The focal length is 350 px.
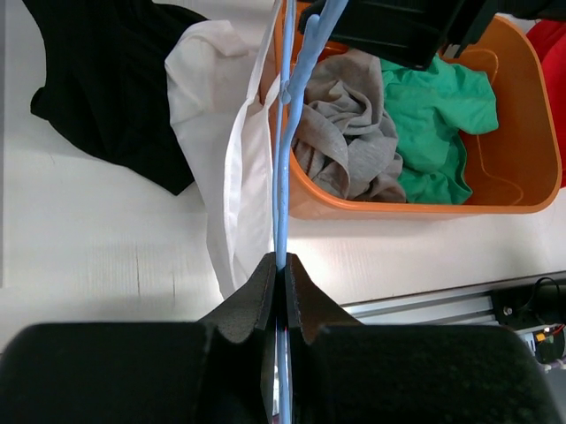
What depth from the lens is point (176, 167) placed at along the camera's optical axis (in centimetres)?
44.4

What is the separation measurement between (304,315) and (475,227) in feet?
2.01

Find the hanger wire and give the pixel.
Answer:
(281, 221)

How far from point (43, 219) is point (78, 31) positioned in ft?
0.73

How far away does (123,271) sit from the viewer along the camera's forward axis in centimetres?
41.9

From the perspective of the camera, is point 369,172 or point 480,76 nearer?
point 369,172

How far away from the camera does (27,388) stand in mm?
30

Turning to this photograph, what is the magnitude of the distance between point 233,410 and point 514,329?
0.67 meters

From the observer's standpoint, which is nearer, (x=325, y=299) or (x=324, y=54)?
(x=325, y=299)

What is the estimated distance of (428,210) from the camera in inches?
14.32

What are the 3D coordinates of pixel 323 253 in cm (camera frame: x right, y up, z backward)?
(5.5, -5.3, -50.2)

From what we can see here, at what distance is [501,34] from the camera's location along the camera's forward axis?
480mm

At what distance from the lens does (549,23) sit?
67.5cm

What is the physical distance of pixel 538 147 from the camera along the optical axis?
18.38 inches

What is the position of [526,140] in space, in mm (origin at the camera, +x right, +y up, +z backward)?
(339, 109, -481)

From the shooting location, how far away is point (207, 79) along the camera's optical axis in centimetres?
44.9

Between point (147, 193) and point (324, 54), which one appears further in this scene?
point (324, 54)

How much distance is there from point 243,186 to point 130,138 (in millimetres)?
209
